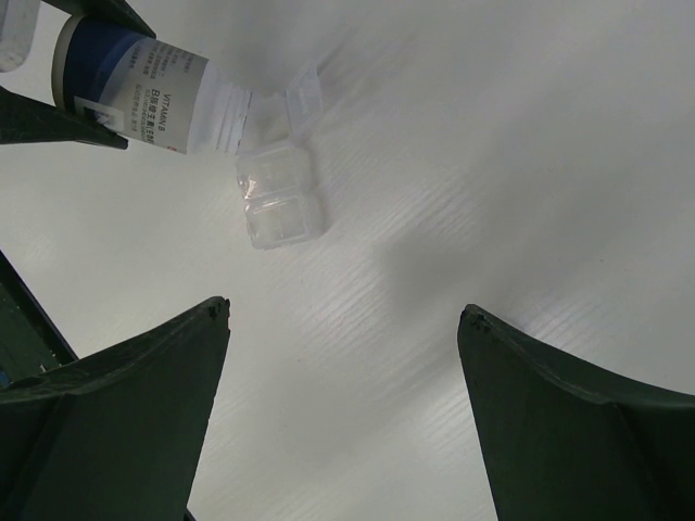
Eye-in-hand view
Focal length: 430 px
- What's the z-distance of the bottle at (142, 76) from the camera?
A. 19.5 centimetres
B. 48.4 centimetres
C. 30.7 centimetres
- A.
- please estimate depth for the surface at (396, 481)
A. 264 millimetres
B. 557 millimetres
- A.
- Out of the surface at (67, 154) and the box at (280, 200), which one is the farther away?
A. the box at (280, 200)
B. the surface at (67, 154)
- B.
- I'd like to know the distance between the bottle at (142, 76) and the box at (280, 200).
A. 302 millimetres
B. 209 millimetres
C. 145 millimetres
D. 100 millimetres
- D.
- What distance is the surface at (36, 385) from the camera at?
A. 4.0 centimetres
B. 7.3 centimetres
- B.
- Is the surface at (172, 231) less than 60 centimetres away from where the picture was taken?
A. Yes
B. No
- A.
